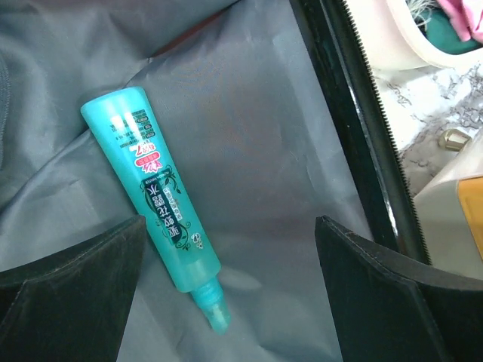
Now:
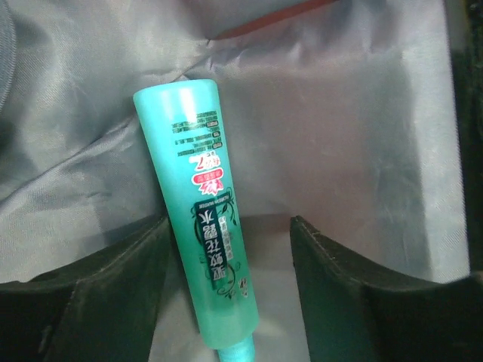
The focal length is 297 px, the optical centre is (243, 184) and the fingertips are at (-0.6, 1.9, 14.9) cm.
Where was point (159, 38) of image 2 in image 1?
[109, 62]
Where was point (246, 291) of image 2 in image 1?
[201, 243]
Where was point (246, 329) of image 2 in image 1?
[209, 273]
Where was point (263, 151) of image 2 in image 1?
[193, 131]
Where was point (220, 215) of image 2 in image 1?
[164, 187]
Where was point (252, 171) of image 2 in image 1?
[188, 148]
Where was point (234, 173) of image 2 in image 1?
[172, 153]
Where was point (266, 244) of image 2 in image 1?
[213, 205]
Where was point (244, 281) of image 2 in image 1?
[197, 236]
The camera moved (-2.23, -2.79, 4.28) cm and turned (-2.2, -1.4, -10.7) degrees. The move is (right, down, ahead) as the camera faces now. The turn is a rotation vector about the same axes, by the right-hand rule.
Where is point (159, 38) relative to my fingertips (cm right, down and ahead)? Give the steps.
In image 1: (109, 62)
Lens distortion: small, but the shift is too small to rely on once the turn is undone
Depth by eye ≈ 13.0 cm
Right of the camera = (x - centre x) · depth / focal length = (159 - 243) · 13.0 / 297 = -3.7 cm
Down from the camera = (y - centre y) · depth / focal length = (38 - 184) · 13.0 / 297 = -6.4 cm
From the fingertips = (right, down, depth) - fingertips = (-3.7, -6.4, 13.0) - (-0.6, 1.9, 14.9) = (-3.1, -8.3, -1.9) cm
Between the fingers? no
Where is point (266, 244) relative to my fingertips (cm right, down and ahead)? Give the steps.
In image 1: (213, 205)
Lens distortion: small
With the camera's turn undone = (213, 205) rotated by (2.2, 1.4, 10.7) degrees = (218, 188)
Shift in y = 188 - 244 = -56 px
Pixels from centre = 188 - 184 = 4 px
Depth = (focal length · move down - pixels from centre · move ahead) / shift = (297 · (-2.79) - 4 · 4.28) / (-56) = (-828.63 - 17.12) / (-56) = -845.75 / (-56) = 15.1 cm
Right of the camera = (x - centre x) · depth / focal length = (266 - 243) · 15.1 / 297 = 1.2 cm
Down from the camera = (y - centre y) · depth / focal length = (244 - 184) · 15.1 / 297 = 3.1 cm
From the fingertips = (right, down, depth) - fingertips = (1.2, 3.1, 15.1) - (-0.6, 1.9, 14.9) = (1.8, 1.2, 0.2) cm
Between the fingers? yes
